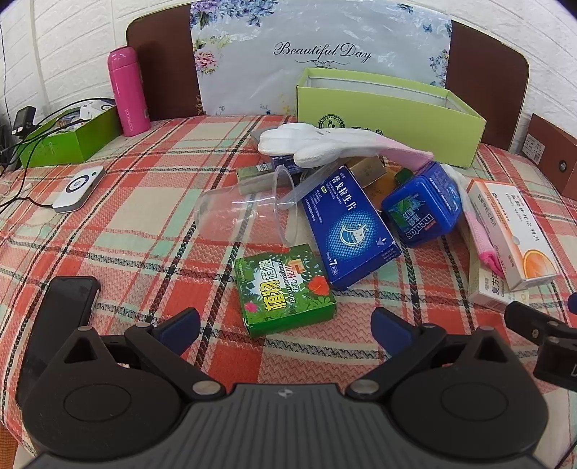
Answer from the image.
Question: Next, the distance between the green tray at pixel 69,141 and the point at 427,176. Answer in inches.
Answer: 22.4

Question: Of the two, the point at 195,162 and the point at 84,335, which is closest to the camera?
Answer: point at 84,335

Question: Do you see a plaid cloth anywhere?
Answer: Yes.

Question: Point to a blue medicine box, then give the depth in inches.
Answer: 352,231, 8.1 inches

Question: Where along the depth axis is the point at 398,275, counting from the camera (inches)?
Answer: 8.3

